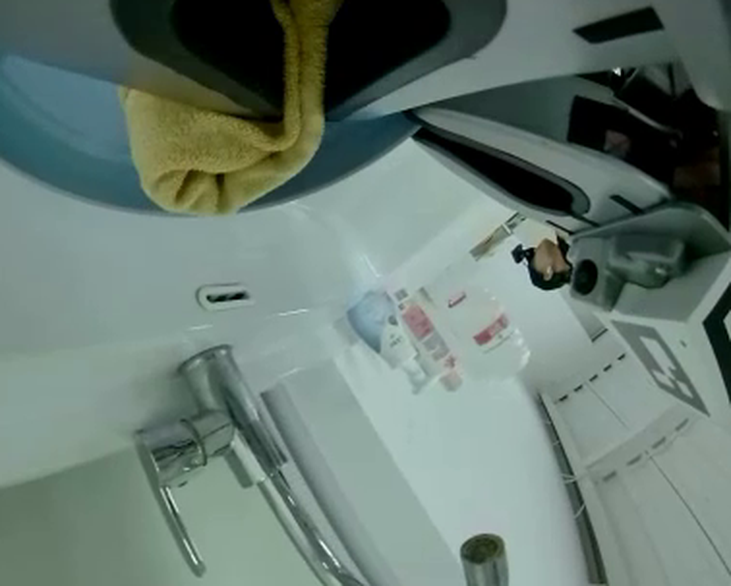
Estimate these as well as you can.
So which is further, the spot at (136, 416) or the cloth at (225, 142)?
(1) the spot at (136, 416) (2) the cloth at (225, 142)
1
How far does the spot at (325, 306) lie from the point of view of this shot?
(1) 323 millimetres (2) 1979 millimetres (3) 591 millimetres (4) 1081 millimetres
1
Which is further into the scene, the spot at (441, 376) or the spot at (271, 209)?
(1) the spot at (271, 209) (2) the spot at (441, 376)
2
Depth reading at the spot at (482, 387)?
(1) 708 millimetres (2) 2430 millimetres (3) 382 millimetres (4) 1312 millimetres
4
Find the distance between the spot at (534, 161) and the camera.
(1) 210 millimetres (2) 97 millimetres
2
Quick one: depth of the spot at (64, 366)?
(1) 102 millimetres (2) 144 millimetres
1
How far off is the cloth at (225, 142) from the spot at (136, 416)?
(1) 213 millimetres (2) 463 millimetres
1
